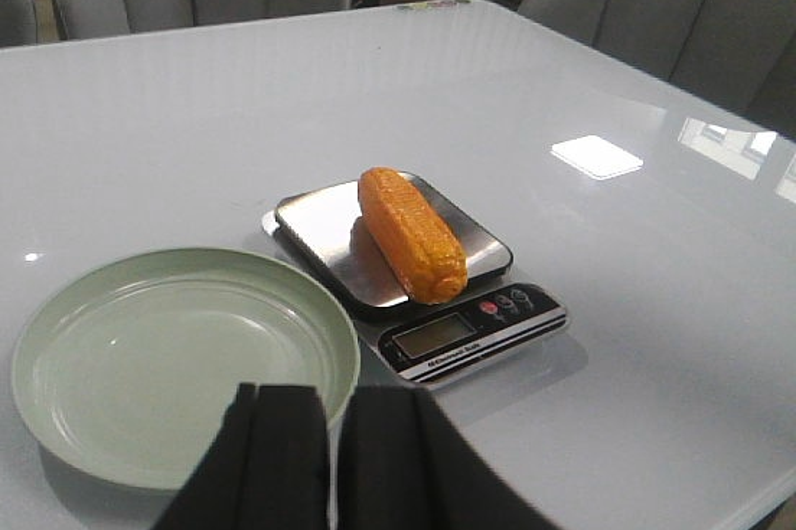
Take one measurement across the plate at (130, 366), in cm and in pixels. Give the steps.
Actual size ≈ 19.4 cm
Edge pixels: (28, 425), (330, 296)
Size in the image = √((330 - 28)² + (425 - 296)²) = 328 px
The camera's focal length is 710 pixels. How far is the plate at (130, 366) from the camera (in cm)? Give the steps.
Depth = focal length · actual size / size in the image = 710 · 19.4 / 328 = 42.0 cm
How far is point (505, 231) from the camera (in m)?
0.603
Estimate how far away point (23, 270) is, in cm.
50.5
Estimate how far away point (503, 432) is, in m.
0.429
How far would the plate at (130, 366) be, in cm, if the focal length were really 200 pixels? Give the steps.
Depth = focal length · actual size / size in the image = 200 · 19.4 / 328 = 11.8 cm
